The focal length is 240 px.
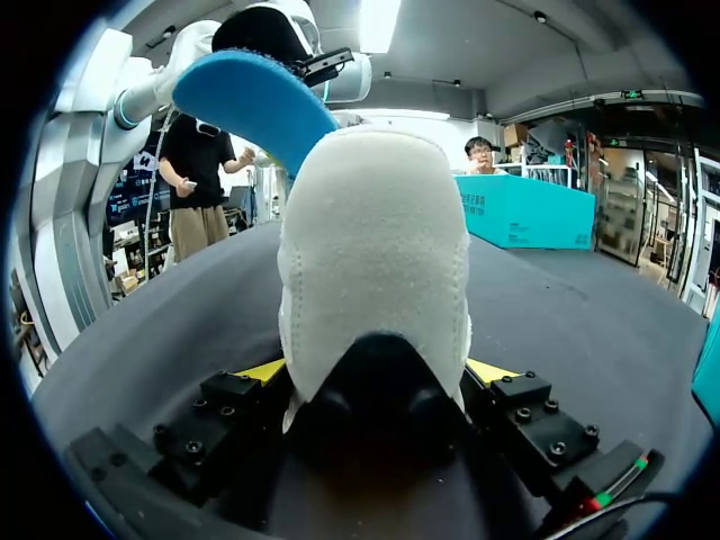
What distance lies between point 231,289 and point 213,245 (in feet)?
1.20

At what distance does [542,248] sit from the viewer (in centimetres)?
40.3

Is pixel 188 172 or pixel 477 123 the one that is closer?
pixel 188 172

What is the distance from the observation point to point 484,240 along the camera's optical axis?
456mm

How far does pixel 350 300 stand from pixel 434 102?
548.3 cm

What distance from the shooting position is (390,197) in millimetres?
73

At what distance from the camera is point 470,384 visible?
8.8 cm

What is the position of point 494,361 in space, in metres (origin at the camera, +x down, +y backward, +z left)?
(0.056, -0.135, -0.077)

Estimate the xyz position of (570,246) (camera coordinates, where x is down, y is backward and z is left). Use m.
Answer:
(-0.069, -0.407, -0.444)

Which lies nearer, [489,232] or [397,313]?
[397,313]

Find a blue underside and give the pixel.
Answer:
[260,106]

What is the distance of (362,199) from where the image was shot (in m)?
0.07

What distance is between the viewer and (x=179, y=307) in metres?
0.20

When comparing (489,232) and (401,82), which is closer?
(489,232)

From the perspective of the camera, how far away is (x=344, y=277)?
0.241 ft

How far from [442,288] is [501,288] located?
202mm

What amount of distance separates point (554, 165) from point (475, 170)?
2292mm

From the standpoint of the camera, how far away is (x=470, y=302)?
0.702ft
